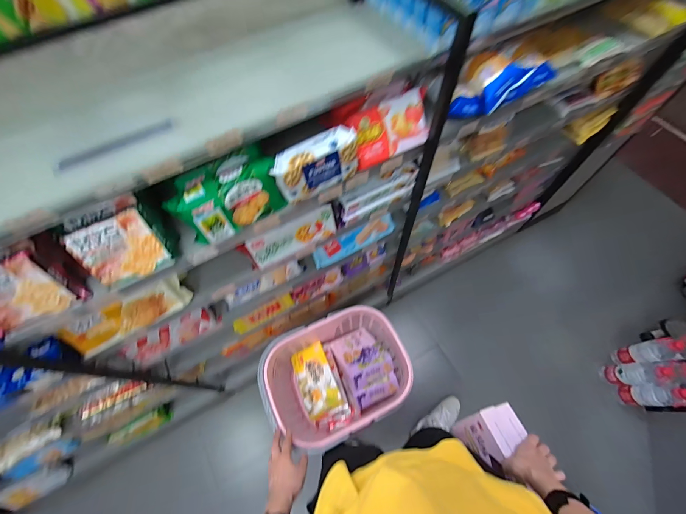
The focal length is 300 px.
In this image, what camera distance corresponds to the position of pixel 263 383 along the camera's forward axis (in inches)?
32.65

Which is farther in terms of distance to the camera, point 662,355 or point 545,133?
point 662,355

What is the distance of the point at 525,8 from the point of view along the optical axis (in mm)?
579

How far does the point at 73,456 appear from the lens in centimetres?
115.9

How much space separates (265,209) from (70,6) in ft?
1.758

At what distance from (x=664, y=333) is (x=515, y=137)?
1.427m

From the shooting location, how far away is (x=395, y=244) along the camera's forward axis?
1.167 m

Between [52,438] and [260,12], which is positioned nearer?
[260,12]

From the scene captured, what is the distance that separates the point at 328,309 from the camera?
129.5 cm

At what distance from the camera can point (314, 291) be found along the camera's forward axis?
3.485ft

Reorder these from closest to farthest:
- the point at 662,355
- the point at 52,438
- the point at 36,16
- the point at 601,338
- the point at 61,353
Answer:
the point at 36,16 → the point at 61,353 → the point at 52,438 → the point at 662,355 → the point at 601,338

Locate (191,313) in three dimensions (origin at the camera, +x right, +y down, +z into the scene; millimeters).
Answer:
(-393, 146, 784)

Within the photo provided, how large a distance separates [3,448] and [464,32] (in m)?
1.460

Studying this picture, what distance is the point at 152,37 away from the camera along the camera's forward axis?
0.514 m

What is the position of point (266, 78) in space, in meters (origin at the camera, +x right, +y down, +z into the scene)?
(-0.156, -0.367, 0.621)

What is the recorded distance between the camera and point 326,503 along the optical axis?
1.597 ft

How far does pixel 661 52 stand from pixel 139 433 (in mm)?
2202

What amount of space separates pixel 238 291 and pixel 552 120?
3.530 ft

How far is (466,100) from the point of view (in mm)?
671

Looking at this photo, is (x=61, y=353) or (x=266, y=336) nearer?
(x=61, y=353)

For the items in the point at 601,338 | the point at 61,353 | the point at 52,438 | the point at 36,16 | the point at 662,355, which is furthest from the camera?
the point at 601,338

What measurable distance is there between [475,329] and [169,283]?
147.7 centimetres

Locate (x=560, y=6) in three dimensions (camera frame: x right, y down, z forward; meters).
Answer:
(0.444, -0.512, 0.619)
